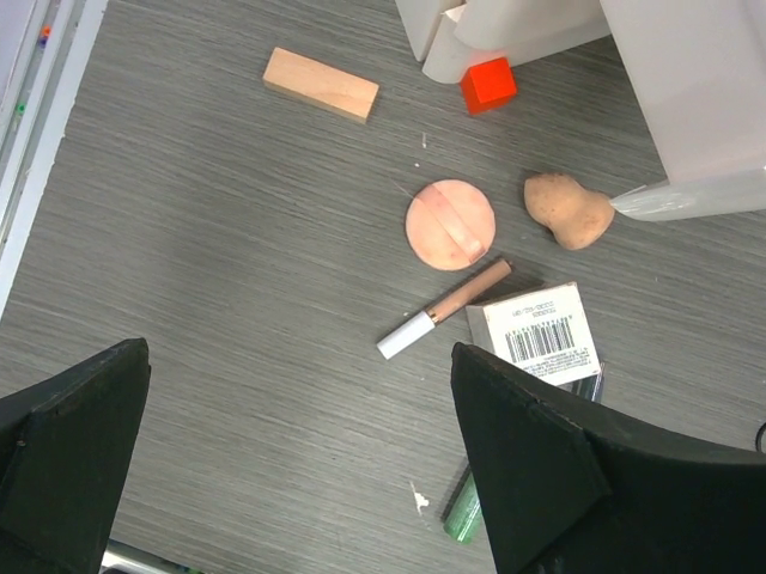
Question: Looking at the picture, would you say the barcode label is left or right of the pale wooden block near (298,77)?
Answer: right

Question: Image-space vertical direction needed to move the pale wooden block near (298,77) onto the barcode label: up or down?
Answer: down

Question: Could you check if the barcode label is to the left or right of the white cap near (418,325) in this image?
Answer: right

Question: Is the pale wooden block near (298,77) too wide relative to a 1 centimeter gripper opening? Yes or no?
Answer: Yes

